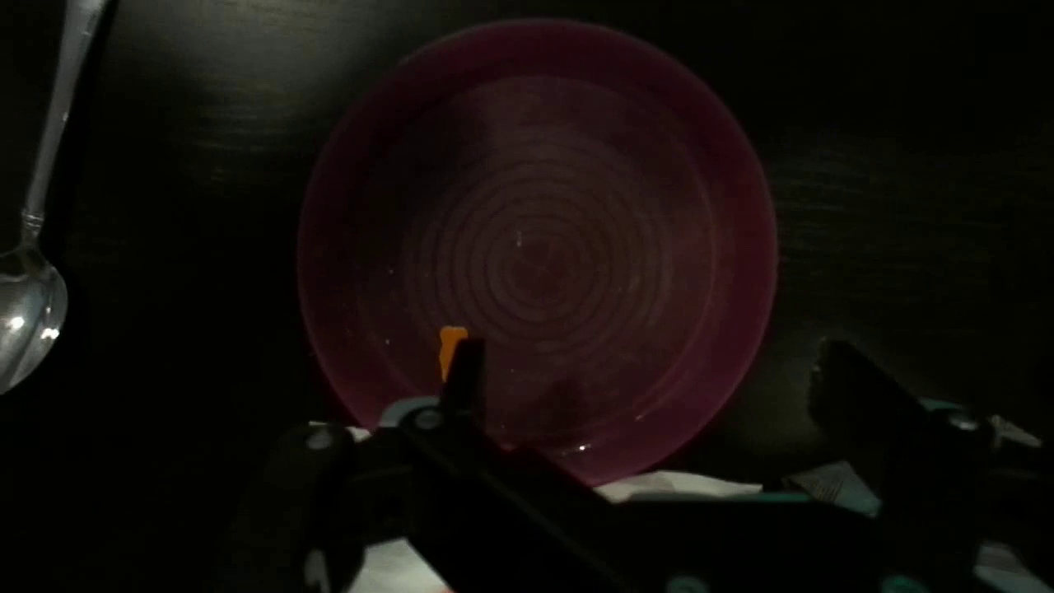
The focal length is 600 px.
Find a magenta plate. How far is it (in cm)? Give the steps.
Position in the image: (534, 149)
Opposite edges: (308, 183), (772, 299)
Size in pixels = sqrt((772 - 308)^2 + (299 - 183)^2) = 478 px
Real size ≈ 19.6 cm
Distance from the camera = focal length * real size / size in pixels = 600 * 19.6 / 478 = 24.6 cm
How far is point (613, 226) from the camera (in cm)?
25.3
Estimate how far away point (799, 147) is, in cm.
25.4
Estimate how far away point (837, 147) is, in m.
0.255
